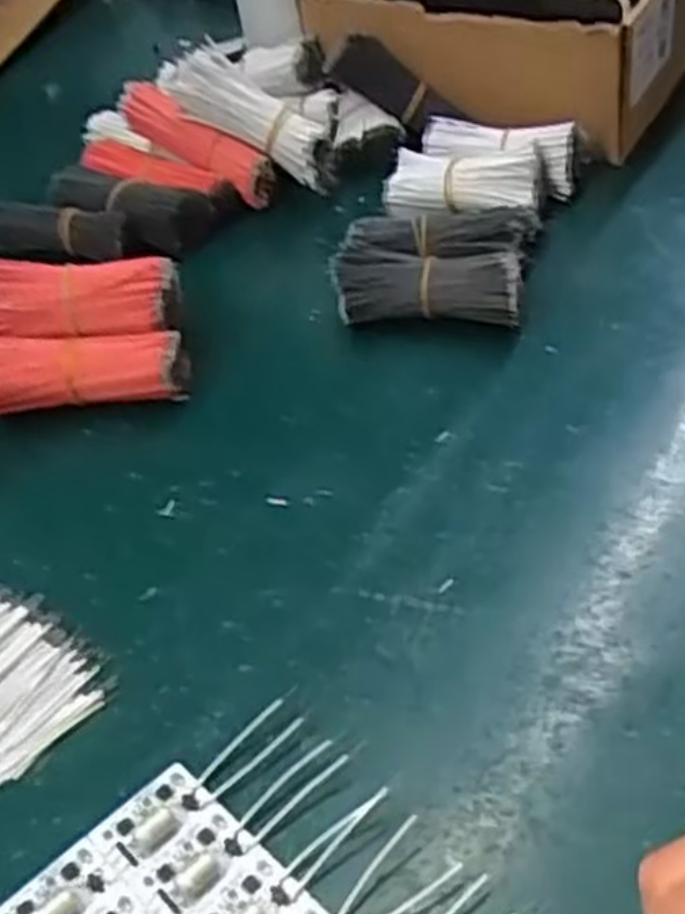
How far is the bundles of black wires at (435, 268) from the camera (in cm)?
50.8
